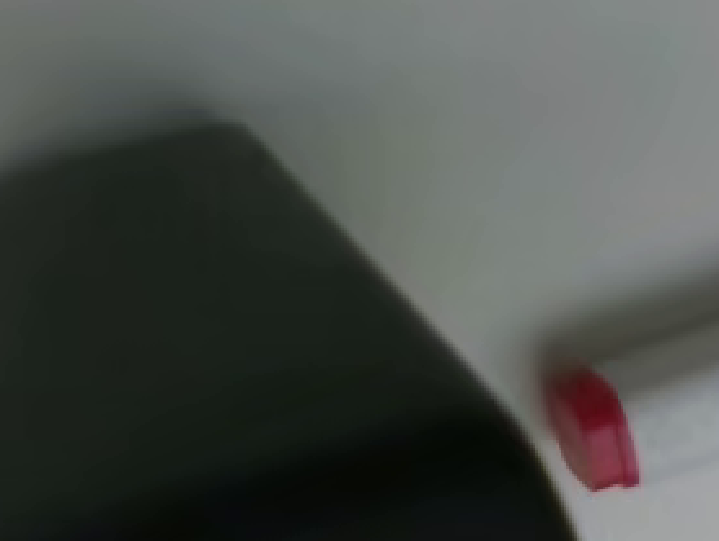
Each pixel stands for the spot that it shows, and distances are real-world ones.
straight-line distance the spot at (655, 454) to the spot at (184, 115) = 6 centimeters
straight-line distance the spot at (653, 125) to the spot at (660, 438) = 4 centimeters
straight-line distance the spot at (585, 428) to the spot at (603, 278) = 2 centimeters
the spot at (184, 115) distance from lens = 17 centimeters
